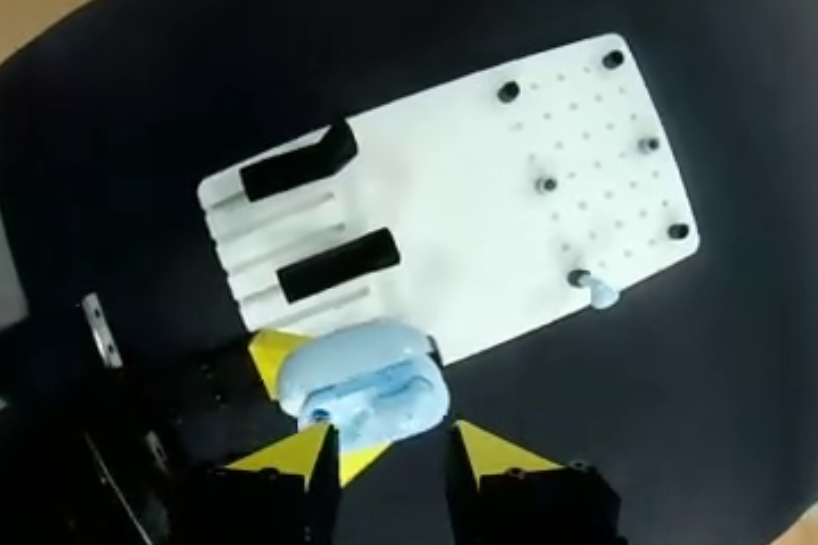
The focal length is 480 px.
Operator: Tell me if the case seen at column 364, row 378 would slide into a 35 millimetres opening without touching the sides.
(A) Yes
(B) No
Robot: B
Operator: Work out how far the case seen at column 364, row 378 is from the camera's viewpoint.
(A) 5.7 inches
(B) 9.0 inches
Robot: A
